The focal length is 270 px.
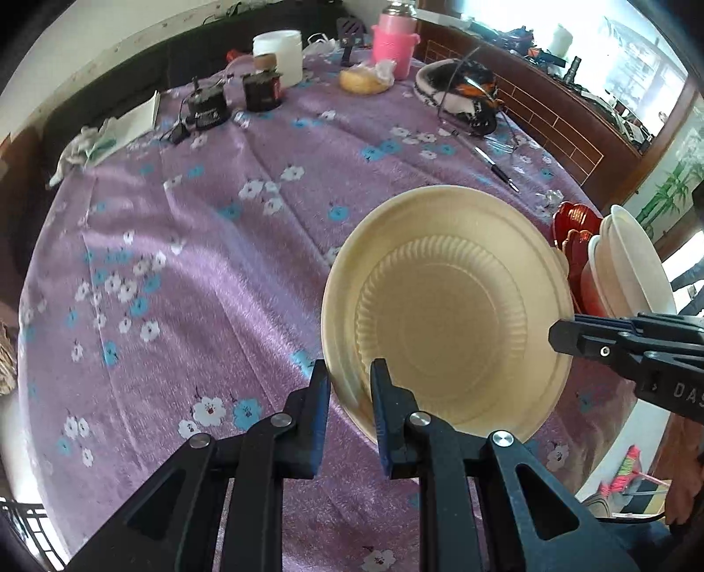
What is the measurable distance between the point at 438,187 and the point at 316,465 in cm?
14.1

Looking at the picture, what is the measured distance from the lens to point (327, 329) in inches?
4.48

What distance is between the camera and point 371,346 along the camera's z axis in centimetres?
15.2

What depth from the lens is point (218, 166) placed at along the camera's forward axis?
0.864ft

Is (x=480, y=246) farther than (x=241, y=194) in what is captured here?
No

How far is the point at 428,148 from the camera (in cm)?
29.9

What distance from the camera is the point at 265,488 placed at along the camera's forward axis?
5.0cm

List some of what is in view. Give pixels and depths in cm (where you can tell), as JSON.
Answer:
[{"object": "bagged bun", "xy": [362, 79], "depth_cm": 34.0}, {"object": "pink container", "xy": [393, 44]}, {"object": "purple floral tablecloth", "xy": [198, 263], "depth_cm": 20.7}, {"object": "pen", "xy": [495, 167], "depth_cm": 29.0}, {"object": "cream disposable bowl", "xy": [440, 308], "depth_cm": 16.1}, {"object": "white jar", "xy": [279, 52]}]

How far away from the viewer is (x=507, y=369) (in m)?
0.14

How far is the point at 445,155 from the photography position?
29.5cm

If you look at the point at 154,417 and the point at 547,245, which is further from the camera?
the point at 154,417

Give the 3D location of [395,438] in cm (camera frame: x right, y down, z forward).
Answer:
(1.4, 4.3, 7.4)

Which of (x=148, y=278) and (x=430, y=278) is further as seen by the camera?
(x=148, y=278)

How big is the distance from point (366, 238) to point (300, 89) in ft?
1.33

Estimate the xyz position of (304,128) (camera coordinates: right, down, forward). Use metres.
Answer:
(-0.059, -0.215, 0.296)

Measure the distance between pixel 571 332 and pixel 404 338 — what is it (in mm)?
101

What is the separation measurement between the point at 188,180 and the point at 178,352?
20.0 cm

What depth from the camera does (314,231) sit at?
23.2cm
